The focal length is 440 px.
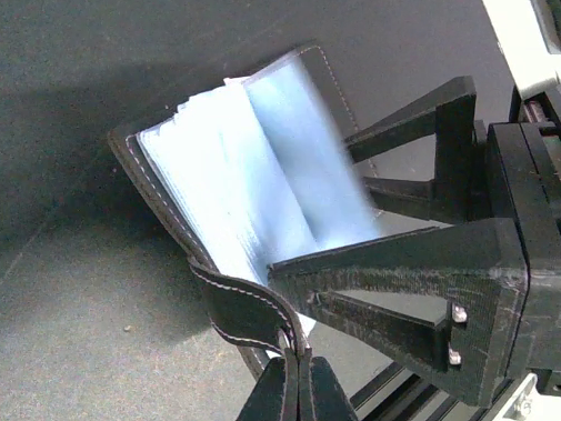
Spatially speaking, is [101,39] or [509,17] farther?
[101,39]

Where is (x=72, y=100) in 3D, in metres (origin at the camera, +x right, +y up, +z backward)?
(-0.075, 0.040, -0.162)

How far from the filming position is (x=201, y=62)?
0.20 m

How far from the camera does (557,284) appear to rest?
3.81 inches

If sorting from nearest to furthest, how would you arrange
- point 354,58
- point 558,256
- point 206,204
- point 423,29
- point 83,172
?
1. point 558,256
2. point 206,204
3. point 83,172
4. point 354,58
5. point 423,29

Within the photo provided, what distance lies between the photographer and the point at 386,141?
181 millimetres

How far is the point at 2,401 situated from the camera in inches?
5.60

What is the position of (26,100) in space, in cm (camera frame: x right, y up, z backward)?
(-8.7, 3.8, -15.3)

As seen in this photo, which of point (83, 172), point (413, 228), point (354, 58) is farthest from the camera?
point (413, 228)

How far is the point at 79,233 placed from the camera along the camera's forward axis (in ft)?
0.53

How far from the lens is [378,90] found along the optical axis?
0.26m

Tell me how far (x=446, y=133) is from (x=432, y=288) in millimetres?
82

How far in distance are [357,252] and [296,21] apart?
0.15 m

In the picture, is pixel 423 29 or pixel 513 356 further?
pixel 423 29

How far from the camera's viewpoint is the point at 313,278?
0.14m

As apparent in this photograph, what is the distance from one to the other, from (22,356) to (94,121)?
0.283 feet

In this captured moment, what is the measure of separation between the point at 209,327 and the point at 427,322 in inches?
3.59

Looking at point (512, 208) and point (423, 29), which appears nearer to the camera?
point (512, 208)

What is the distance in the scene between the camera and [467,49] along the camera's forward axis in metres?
0.33

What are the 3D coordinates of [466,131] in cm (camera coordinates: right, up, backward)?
(7.3, 3.1, -17.0)

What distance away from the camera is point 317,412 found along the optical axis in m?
0.06

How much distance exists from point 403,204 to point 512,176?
76mm

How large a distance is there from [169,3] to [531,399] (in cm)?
39.3
